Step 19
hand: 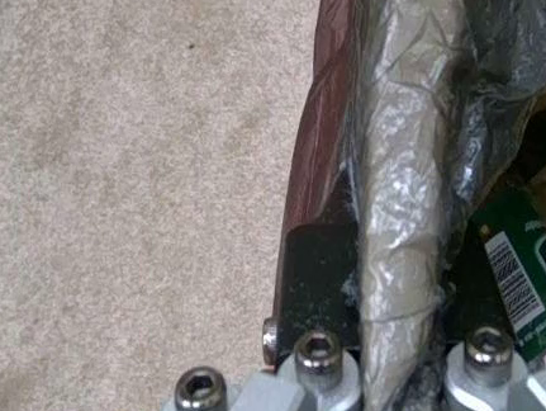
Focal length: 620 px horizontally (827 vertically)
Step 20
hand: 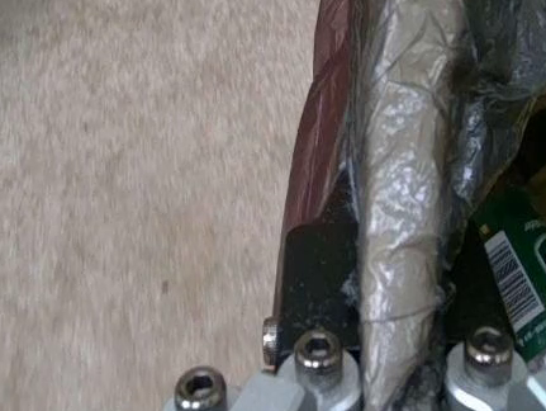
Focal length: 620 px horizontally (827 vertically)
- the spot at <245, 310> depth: 48.4 cm.
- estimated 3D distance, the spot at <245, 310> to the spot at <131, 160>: 16.4 cm.
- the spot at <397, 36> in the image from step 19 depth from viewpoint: 11.1 cm.
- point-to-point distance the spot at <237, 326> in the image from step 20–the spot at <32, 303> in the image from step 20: 17.1 cm.
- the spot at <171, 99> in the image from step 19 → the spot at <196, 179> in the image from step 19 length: 8.1 cm.
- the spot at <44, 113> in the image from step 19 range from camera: 61.4 cm.
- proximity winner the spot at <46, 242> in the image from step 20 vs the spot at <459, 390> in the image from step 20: The spot at <459, 390> in the image from step 20.
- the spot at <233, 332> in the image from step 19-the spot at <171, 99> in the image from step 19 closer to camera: The spot at <233, 332> in the image from step 19.
